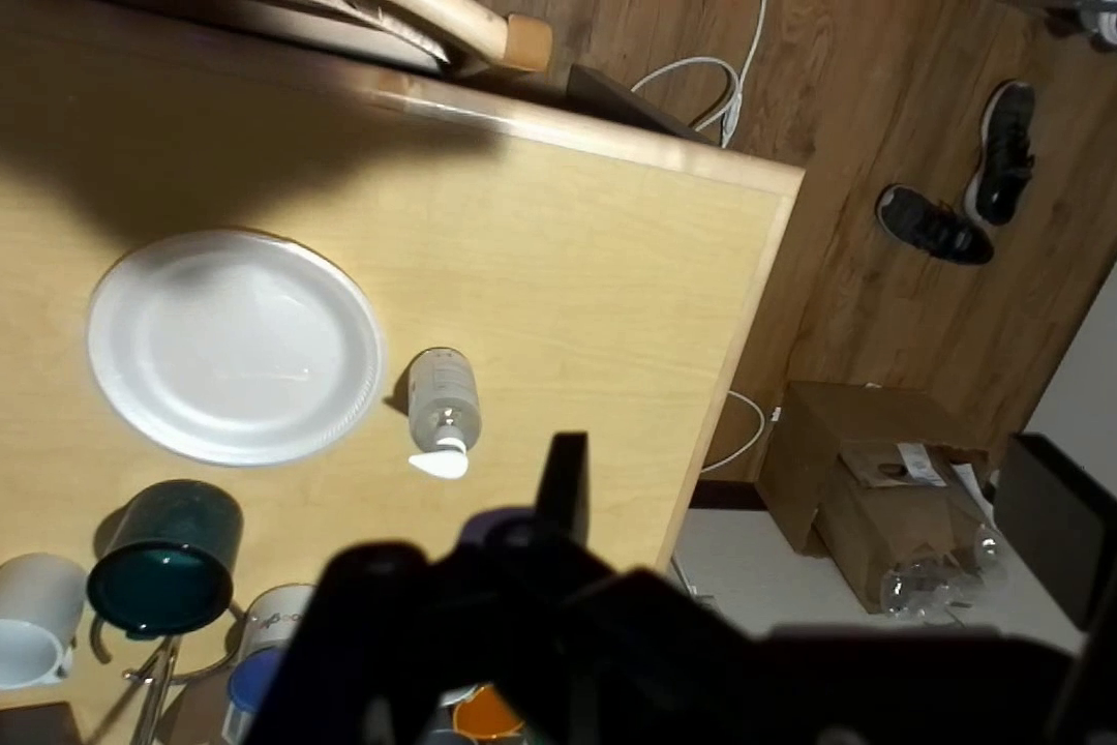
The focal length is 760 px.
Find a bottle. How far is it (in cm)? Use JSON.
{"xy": [444, 408], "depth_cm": 61.1}
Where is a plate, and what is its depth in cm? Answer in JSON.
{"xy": [237, 346], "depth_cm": 63.3}
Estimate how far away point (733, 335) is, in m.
0.787
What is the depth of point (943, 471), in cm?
179.7
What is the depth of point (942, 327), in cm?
194.7
